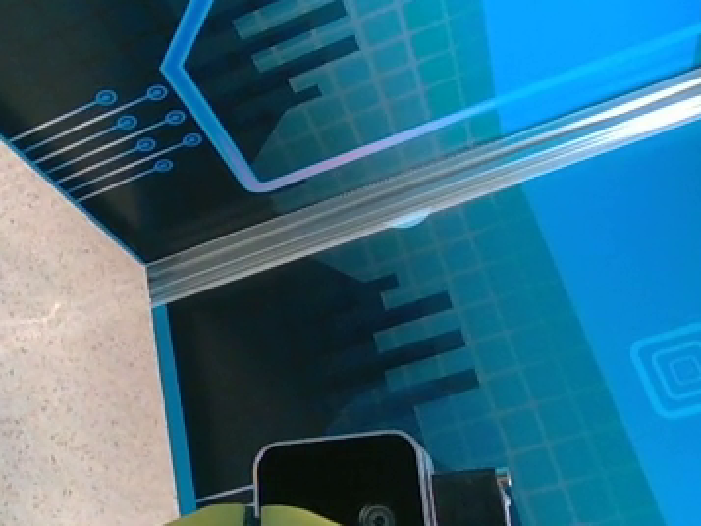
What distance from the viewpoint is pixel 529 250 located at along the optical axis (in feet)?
2.627

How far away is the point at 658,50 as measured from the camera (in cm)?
77.4

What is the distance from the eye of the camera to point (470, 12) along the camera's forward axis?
0.661 meters

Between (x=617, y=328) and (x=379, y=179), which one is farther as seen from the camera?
(x=379, y=179)

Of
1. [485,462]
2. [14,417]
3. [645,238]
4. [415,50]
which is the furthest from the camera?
[645,238]

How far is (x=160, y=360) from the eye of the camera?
2.637 ft

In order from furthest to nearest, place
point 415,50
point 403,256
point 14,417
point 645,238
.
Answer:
point 403,256 > point 645,238 > point 415,50 > point 14,417

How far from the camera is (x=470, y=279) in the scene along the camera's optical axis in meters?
0.803

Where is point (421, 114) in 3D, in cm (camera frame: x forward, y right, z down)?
(76.1, 6.6, -14.4)

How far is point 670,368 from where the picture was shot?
0.724 m

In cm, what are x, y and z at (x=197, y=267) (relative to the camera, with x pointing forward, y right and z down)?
(85.7, -17.5, 0.6)

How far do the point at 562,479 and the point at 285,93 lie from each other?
423 millimetres

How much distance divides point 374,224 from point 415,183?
0.204 feet

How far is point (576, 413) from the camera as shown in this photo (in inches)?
28.65

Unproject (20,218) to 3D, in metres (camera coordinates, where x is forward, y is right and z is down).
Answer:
(0.585, -0.264, -0.036)

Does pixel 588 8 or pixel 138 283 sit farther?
pixel 138 283

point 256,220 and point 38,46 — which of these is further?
point 256,220

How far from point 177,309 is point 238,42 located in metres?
0.362

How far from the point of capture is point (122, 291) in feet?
2.428

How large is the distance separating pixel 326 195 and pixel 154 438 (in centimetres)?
31.9

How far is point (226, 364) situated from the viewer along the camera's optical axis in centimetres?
83.0

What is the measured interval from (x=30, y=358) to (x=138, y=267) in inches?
10.82

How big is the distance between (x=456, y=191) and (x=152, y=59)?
36.7 centimetres
